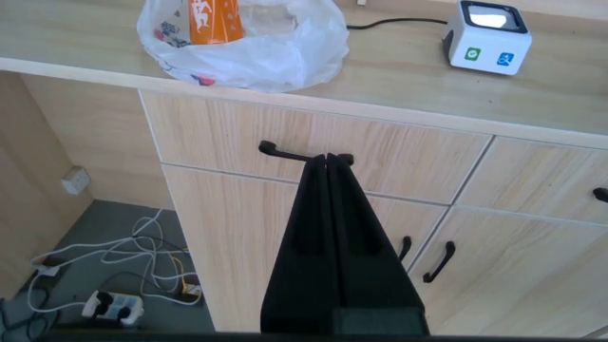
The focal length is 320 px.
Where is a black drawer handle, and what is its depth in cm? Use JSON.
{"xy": [429, 276], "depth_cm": 60.7}
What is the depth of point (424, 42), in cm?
53.8
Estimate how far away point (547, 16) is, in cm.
69.8
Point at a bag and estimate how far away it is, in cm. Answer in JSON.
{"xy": [286, 57], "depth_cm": 31.3}
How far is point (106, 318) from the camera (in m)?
1.067
